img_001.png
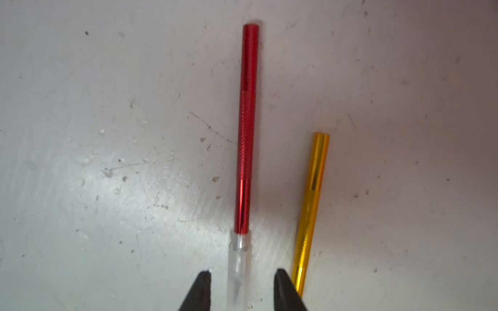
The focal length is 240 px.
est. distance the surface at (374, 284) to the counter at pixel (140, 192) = 143 mm
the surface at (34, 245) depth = 133 mm
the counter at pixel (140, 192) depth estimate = 129 mm
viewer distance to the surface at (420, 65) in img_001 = 122 mm
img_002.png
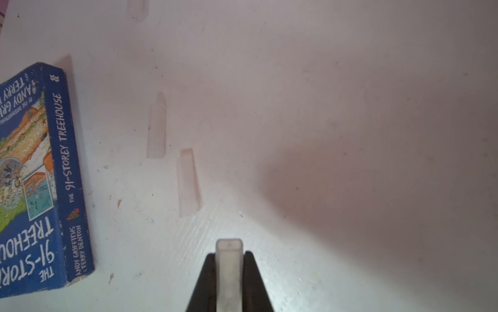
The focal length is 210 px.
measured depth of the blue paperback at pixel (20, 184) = 185 mm
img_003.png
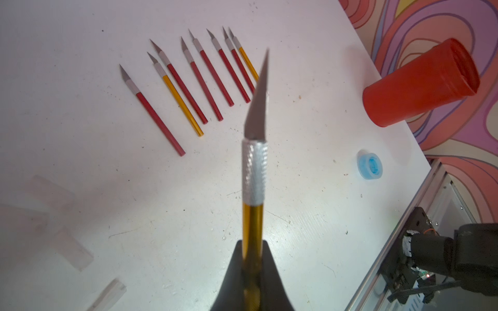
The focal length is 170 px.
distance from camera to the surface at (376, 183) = 371 mm
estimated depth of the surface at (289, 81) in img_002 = 133 mm
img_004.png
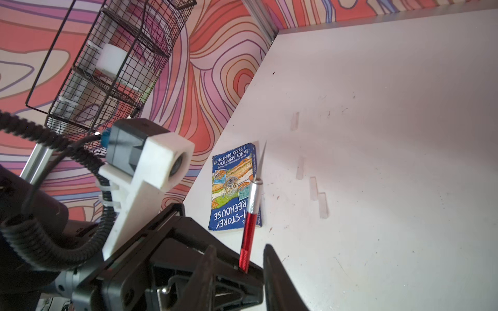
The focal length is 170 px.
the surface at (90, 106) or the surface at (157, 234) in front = The surface at (157, 234)
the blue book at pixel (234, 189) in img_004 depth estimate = 441 mm
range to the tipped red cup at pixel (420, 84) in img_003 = 326 mm
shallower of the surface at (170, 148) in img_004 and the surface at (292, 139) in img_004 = The surface at (170, 148) in img_004
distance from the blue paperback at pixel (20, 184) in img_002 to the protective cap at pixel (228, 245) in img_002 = 238 mm
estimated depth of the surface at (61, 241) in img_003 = 171 mm
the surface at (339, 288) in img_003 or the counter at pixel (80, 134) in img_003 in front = The counter at pixel (80, 134) in img_003
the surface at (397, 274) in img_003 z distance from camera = 319 mm
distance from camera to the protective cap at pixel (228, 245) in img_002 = 86 mm
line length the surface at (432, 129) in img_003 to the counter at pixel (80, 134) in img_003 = 755 mm
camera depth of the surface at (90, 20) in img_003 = 229 mm
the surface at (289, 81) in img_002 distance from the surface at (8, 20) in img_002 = 388 mm
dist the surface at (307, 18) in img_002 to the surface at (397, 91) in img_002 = 65 mm
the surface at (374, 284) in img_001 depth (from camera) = 148 mm
